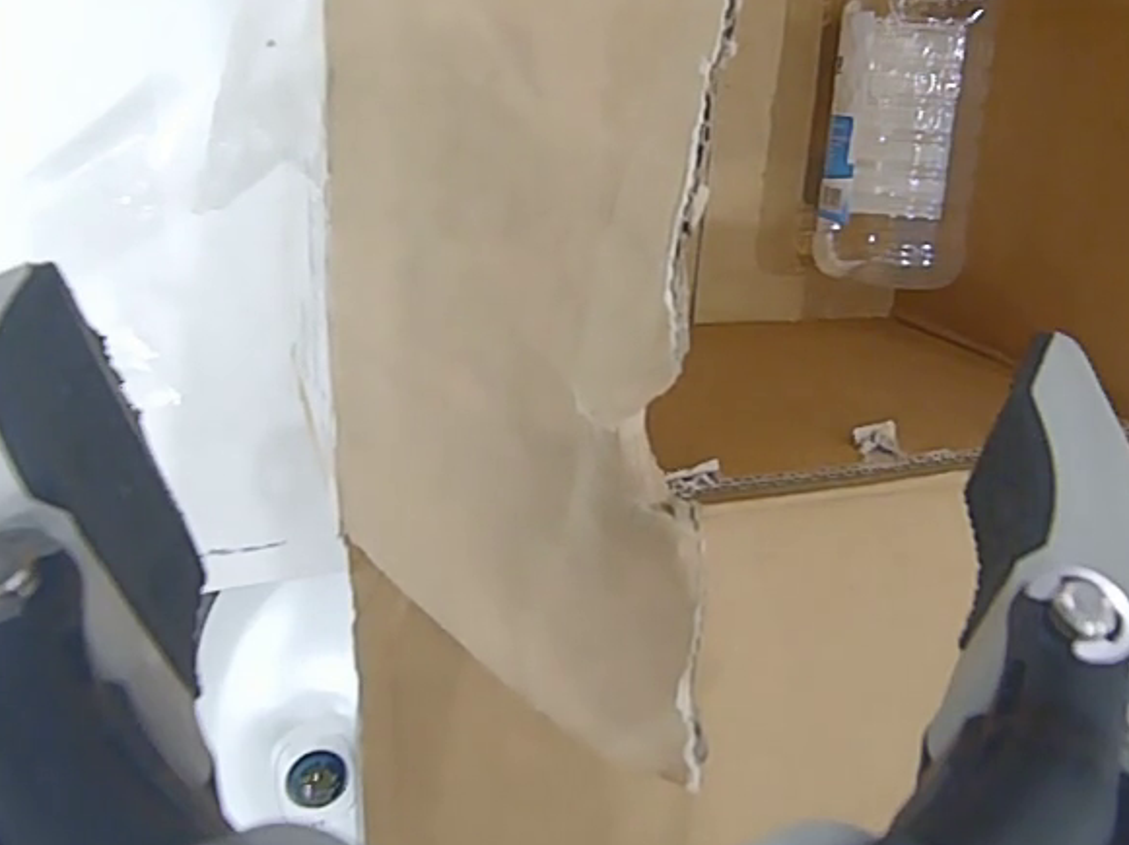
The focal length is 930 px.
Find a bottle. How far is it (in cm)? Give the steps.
Pixel: (896, 82)
Edges: (828, 59), (990, 80)
Span in the image = sqrt((990 - 828)^2 + (80 - 59)^2) = 163 px
Physical span ≈ 7.0 cm
Distance from the camera = focal length * physical span / span in the image = 930 * 7.0 / 163 = 39.9 cm
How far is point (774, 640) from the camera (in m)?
0.272
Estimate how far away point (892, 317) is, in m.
0.469
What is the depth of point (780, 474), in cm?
28.6
